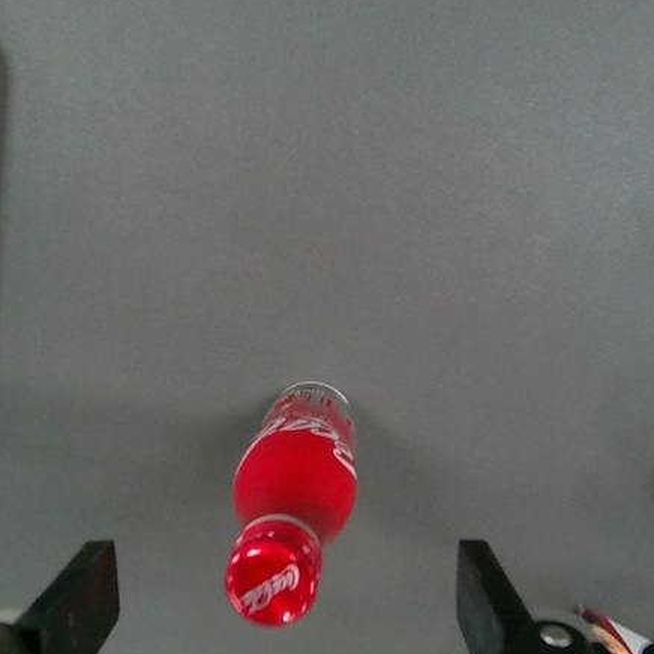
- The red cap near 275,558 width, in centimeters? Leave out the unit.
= 2.6
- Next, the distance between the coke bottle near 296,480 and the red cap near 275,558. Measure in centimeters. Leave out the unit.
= 5.1
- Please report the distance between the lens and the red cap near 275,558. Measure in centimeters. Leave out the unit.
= 16.6
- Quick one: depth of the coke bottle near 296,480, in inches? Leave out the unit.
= 8.5
